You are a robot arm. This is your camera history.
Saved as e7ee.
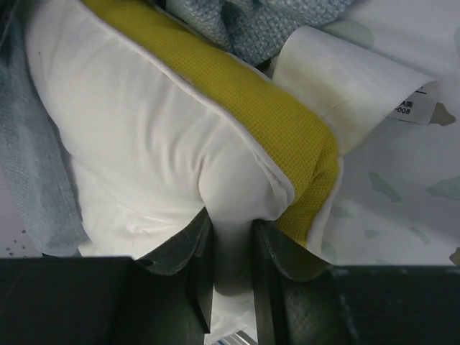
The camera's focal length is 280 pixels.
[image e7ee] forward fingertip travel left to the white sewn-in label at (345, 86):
0.016 metres
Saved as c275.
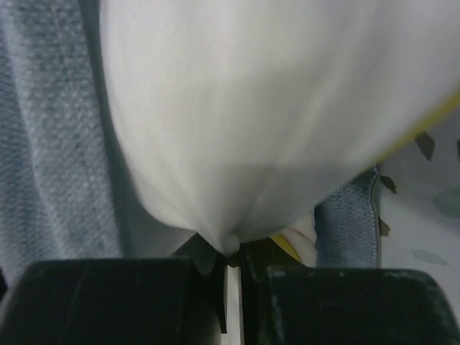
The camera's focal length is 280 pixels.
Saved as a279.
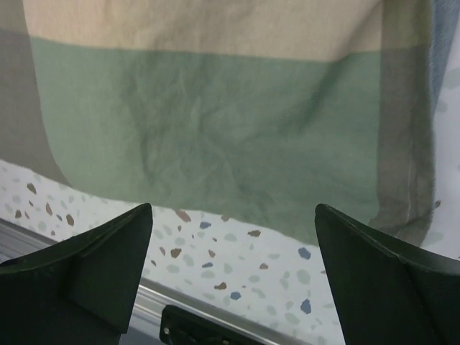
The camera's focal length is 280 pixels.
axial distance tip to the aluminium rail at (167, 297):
0.043 metres
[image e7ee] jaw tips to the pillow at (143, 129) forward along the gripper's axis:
0.012 metres
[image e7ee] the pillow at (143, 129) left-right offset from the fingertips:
Left by 0.039 metres
